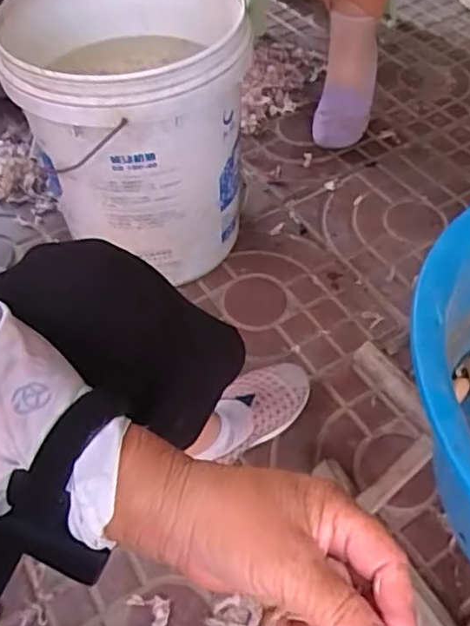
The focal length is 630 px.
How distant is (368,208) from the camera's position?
102.9 centimetres

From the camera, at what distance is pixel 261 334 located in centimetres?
88.5

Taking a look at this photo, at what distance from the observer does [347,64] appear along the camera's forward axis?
1.039 meters

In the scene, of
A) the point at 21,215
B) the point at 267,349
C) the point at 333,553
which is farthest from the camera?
the point at 21,215

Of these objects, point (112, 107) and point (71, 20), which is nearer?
point (112, 107)

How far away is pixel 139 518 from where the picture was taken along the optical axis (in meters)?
0.295

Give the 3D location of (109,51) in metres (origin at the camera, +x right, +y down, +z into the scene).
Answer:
(-0.177, -0.367, 0.864)

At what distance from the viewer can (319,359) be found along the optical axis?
0.864m

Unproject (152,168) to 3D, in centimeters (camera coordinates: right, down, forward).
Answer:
(-9.8, -17.2, 73.8)

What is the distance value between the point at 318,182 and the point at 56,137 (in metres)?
0.491

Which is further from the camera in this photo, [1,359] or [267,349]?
[267,349]

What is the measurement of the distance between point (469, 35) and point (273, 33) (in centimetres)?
42.7

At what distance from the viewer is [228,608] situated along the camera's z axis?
2.215 feet

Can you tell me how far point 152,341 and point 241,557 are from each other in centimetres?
26.9

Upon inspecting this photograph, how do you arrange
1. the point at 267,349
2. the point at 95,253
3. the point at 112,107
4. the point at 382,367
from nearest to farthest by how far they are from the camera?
1. the point at 95,253
2. the point at 382,367
3. the point at 112,107
4. the point at 267,349

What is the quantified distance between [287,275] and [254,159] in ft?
0.857

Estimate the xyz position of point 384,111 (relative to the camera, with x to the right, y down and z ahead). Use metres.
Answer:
(0.280, -0.377, 1.154)

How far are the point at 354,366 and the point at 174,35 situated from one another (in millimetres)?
516

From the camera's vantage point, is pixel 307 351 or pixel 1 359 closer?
pixel 1 359

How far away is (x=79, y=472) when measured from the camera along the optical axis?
11.53 inches

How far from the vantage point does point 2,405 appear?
306 mm

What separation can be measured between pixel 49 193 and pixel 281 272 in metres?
0.413

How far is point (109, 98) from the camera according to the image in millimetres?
642
